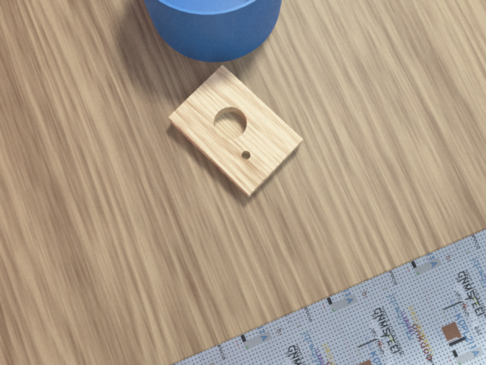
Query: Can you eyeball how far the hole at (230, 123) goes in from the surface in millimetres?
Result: approximately 19 mm
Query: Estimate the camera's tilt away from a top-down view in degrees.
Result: approximately 8°
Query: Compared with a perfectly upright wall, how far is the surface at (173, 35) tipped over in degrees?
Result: approximately 1°
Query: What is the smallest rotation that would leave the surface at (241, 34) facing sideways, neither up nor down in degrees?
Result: approximately 0°
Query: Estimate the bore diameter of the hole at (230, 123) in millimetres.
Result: approximately 37 mm
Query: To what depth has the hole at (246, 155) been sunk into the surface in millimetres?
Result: approximately 11 mm
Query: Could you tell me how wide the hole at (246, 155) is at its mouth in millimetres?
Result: approximately 10 mm
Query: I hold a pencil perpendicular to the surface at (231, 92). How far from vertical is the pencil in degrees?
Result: approximately 0°
